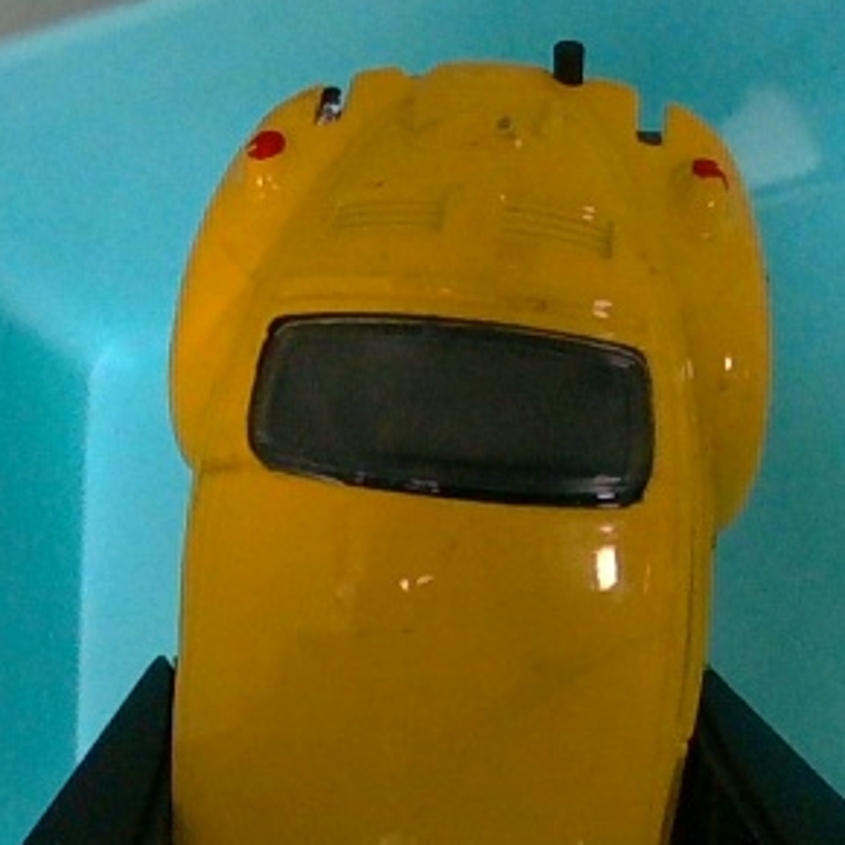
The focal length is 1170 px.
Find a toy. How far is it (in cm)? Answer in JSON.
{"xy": [476, 319], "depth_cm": 7.7}
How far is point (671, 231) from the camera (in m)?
0.084
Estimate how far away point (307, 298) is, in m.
0.080
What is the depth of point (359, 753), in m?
0.075
